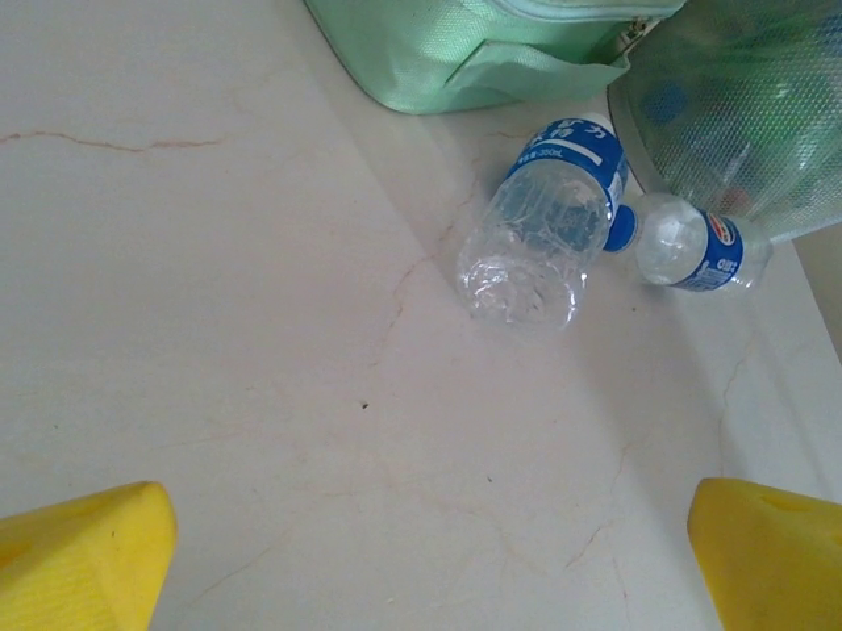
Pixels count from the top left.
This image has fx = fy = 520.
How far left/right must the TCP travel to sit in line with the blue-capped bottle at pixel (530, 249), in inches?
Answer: 1.8 in right, roughly.
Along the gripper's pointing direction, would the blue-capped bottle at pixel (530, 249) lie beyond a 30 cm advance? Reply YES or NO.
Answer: NO.
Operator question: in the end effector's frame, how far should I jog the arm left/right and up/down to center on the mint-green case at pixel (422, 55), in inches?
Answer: Move 0.1 in left and 3.0 in up.
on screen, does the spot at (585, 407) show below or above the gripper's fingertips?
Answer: In the shot, the spot at (585, 407) is above the gripper's fingertips.
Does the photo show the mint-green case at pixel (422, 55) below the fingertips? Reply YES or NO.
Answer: NO.
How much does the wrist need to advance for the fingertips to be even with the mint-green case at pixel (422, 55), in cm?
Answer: 21.0 cm or so.
